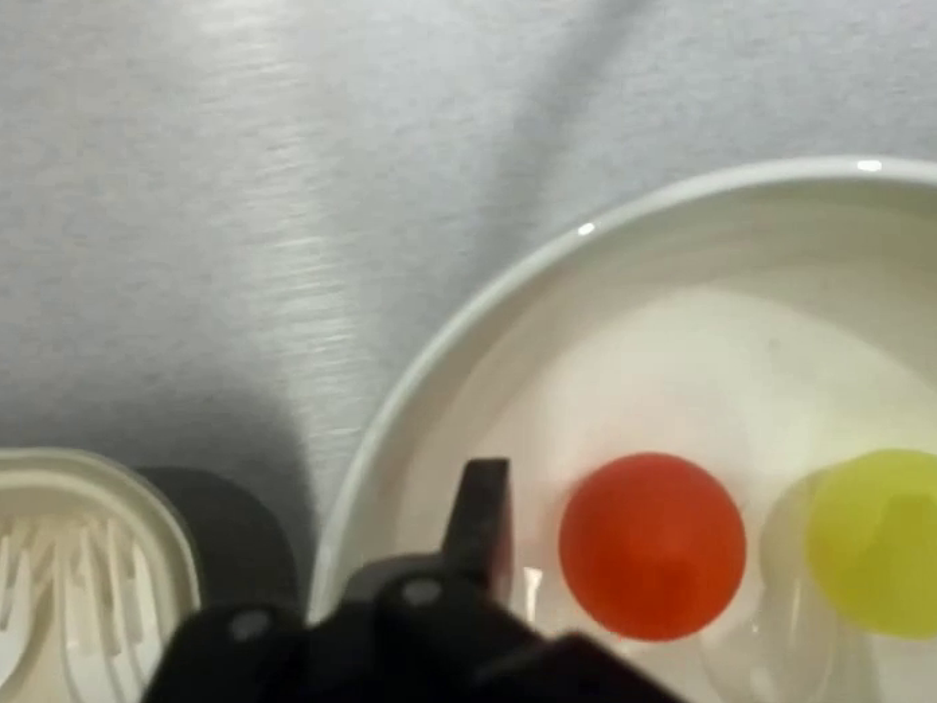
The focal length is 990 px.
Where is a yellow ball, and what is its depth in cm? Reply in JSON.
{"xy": [904, 532], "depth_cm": 20.1}
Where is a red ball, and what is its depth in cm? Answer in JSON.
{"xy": [652, 528], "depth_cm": 20.2}
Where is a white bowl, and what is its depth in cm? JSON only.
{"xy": [813, 311], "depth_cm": 21.2}
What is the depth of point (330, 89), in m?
0.225
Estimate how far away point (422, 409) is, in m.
0.167
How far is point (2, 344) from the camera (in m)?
0.235
